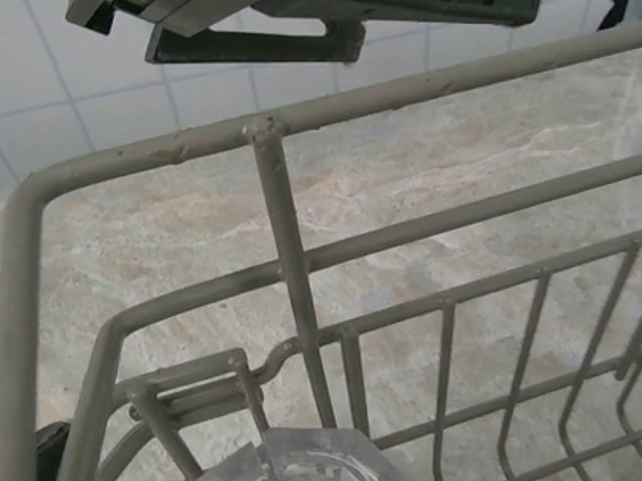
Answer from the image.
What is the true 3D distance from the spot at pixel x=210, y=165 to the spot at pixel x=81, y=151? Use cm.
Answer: 12.4
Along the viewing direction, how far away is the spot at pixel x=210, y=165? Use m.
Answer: 0.462
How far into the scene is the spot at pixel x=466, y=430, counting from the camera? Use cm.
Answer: 30.7
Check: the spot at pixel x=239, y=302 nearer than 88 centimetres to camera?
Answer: yes
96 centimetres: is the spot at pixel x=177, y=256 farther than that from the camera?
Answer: no
